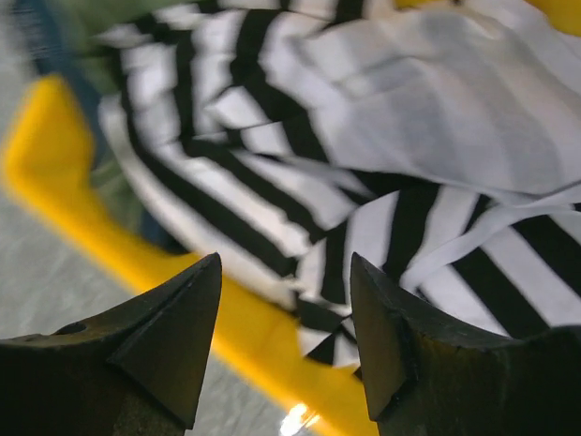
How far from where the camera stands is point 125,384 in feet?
0.227

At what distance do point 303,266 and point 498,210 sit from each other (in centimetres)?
10.5

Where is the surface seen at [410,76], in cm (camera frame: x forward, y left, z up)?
(17.0, -5.6, 6.6)

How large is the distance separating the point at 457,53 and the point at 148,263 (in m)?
0.194

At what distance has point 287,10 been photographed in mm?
197

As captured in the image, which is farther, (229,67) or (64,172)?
(64,172)

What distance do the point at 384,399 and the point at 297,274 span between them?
13.1 cm

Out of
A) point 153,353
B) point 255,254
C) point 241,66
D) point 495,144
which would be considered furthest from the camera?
point 255,254

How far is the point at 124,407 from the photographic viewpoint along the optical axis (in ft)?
0.227

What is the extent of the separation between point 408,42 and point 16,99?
283 mm

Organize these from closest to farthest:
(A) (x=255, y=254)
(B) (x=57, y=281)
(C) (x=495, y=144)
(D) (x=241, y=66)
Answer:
1. (C) (x=495, y=144)
2. (D) (x=241, y=66)
3. (A) (x=255, y=254)
4. (B) (x=57, y=281)

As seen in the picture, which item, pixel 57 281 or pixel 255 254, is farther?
pixel 57 281

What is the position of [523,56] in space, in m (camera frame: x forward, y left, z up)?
(0.166, -0.107, 0.074)

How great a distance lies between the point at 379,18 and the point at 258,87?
70 mm

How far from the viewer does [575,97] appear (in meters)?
0.162

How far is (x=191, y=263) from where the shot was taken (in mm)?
226

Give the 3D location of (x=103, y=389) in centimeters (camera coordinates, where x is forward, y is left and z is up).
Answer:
(6.2, 3.1, -2.9)

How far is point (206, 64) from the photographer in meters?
0.204

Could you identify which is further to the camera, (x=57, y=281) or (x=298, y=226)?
(x=57, y=281)

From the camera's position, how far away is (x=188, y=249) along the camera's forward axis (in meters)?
0.228

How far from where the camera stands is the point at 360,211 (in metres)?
0.183

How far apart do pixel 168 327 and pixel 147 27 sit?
0.182 m

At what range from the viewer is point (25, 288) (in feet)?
0.994
